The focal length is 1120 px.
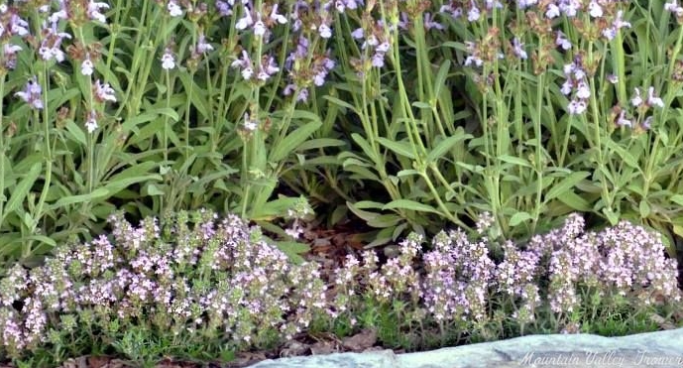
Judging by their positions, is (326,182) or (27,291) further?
(326,182)

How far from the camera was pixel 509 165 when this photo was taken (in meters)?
4.68

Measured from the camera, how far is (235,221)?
4454 mm

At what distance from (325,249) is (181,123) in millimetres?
864

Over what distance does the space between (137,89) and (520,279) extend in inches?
66.9

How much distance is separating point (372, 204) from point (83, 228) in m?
1.22

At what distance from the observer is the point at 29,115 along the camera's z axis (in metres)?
4.51

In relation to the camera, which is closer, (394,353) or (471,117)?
(394,353)

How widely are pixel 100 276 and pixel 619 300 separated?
6.52ft

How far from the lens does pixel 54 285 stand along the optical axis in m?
4.07

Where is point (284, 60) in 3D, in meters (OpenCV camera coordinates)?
(-0.24, -0.52, 4.73)

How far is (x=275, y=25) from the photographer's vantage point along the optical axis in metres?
5.00

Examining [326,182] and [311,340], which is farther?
[326,182]

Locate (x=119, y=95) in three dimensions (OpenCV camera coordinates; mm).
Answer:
(-899, -357, 4548)

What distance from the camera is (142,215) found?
472cm

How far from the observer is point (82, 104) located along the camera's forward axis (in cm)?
465

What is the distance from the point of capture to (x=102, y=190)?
4.23 meters

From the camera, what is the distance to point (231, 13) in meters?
4.50

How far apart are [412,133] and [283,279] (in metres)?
0.92

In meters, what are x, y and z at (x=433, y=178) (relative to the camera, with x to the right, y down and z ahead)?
(0.41, -0.03, 4.96)

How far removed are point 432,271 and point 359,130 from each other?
96 cm
